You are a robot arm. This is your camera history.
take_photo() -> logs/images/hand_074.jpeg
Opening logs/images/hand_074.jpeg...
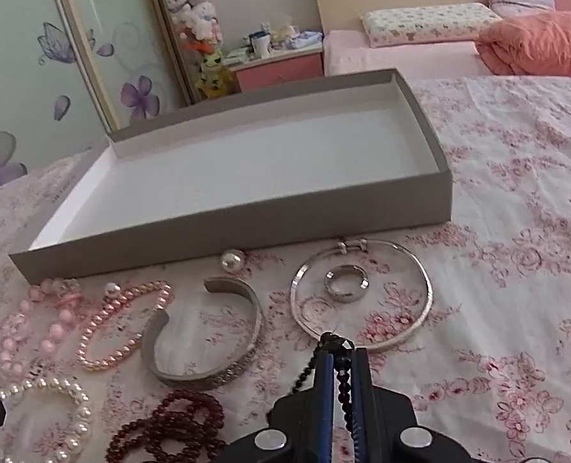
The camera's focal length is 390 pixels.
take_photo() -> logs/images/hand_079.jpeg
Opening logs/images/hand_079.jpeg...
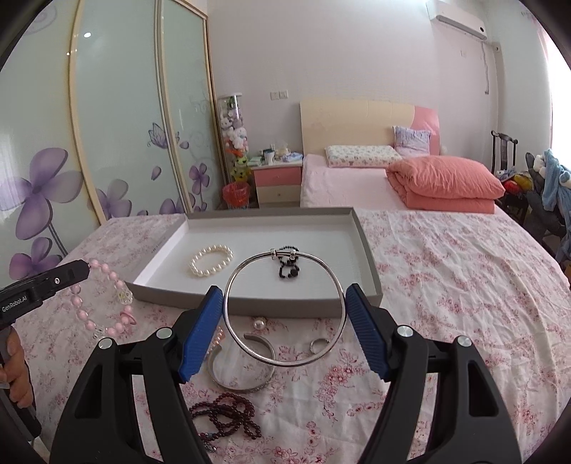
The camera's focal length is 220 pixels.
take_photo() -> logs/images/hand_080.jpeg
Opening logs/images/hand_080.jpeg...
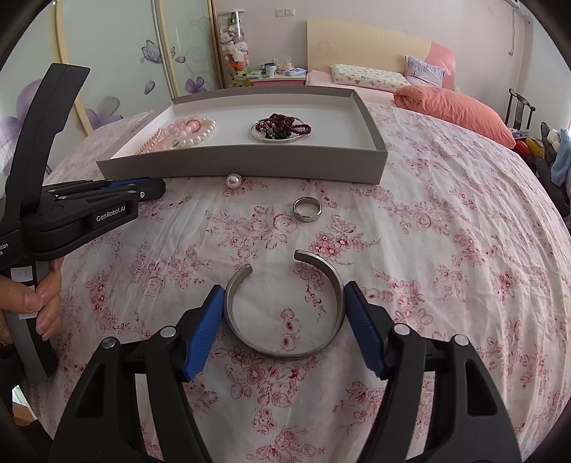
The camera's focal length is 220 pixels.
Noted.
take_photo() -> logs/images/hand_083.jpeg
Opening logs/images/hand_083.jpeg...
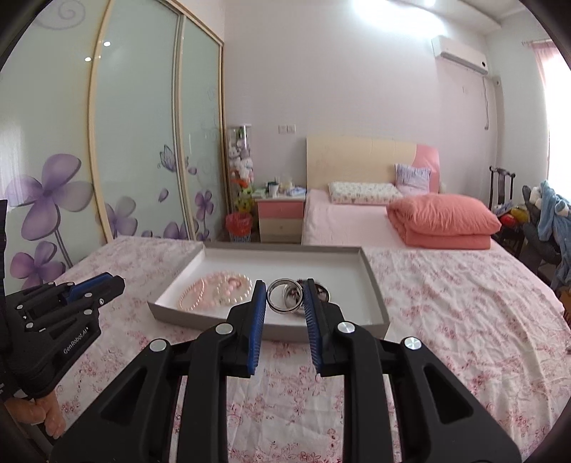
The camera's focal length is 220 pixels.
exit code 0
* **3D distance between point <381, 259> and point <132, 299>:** 49.5 centimetres
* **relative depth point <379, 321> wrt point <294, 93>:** -170.8 centimetres
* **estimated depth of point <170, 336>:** 25.0 centimetres
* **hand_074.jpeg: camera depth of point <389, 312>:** 17.9 centimetres
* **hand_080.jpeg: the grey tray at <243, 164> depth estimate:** 18.3 centimetres
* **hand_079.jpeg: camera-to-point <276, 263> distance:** 31.5 centimetres
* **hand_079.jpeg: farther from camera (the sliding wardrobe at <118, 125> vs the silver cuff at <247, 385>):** The sliding wardrobe
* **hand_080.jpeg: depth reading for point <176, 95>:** 124.2 centimetres
